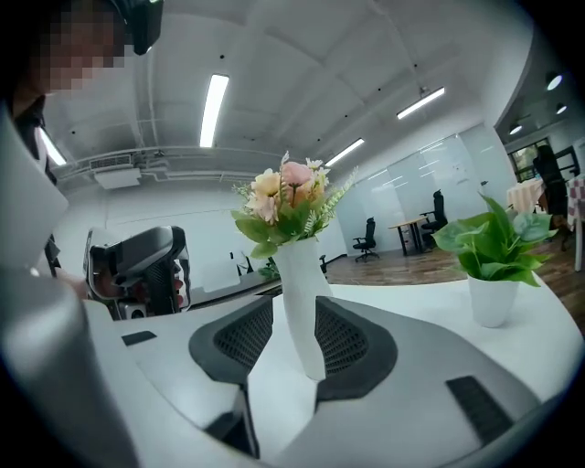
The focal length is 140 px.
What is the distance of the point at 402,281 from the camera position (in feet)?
4.92

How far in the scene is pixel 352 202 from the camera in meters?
3.59

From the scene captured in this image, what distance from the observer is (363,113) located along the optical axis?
230.3cm

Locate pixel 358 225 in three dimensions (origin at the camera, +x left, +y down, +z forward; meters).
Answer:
(-1.732, -0.152, 3.494)

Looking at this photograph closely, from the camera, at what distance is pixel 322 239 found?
141.71 inches

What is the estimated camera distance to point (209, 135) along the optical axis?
1.48 metres

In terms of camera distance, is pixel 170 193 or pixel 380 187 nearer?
pixel 170 193

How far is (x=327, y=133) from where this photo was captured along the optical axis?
2.89 m

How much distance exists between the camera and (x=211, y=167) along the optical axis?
245.8 cm

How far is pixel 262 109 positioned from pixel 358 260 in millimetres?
3727

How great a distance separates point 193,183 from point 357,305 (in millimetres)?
3338

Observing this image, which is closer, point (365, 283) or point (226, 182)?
point (365, 283)

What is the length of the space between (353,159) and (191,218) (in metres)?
4.12

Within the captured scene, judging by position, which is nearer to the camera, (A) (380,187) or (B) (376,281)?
(B) (376,281)

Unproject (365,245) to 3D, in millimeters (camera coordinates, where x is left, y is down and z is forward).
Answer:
(-1643, 333, 2977)

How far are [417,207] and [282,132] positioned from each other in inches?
130.28

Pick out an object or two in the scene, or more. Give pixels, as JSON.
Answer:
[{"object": "vase", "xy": [301, 301]}]

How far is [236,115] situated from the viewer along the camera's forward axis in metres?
1.88
